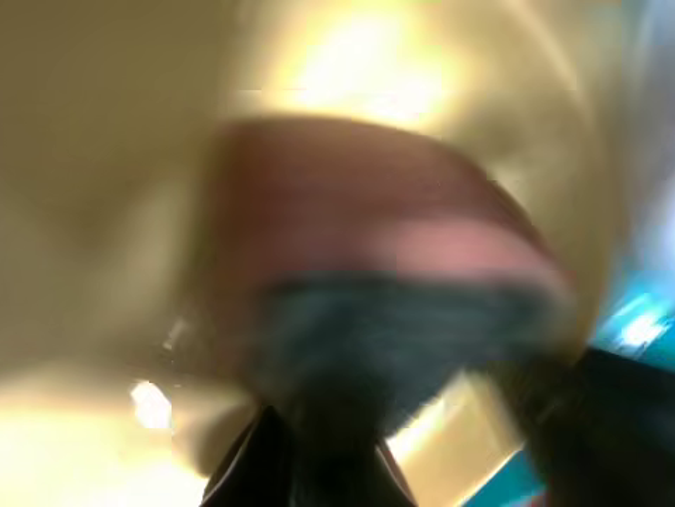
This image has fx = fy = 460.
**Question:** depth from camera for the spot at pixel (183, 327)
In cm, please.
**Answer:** 8.2 cm

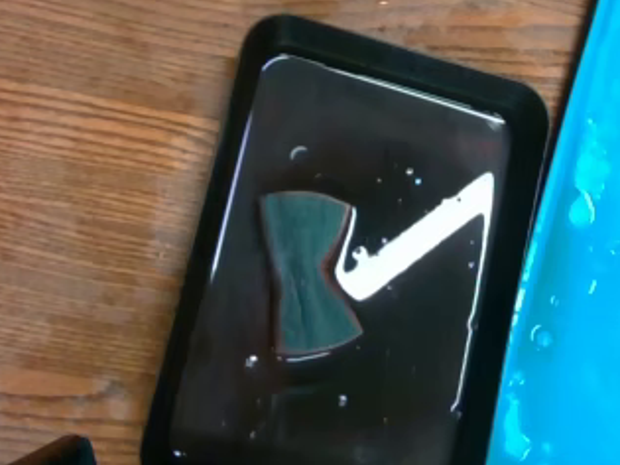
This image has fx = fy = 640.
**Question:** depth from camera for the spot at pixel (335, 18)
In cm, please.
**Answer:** 41.6 cm

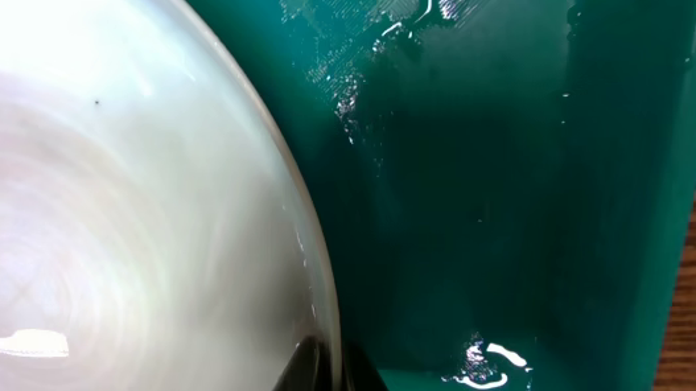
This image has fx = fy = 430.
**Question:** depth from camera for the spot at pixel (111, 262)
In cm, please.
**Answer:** 10.8 cm

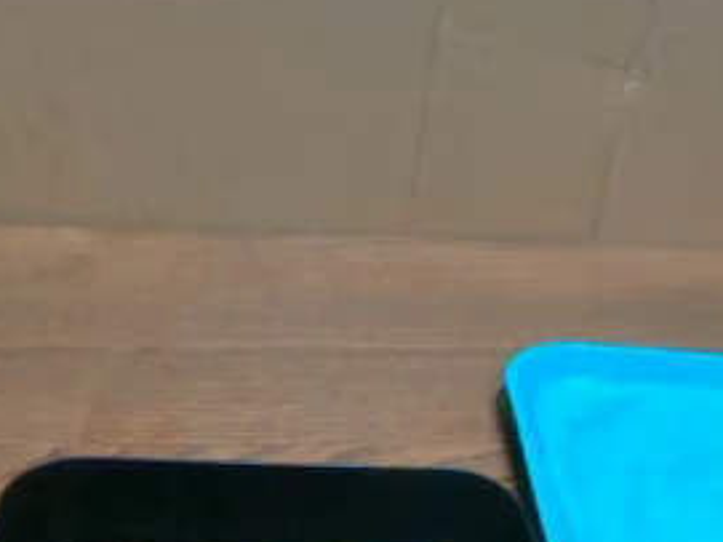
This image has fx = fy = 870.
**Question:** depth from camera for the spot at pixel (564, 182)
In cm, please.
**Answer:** 65.4 cm

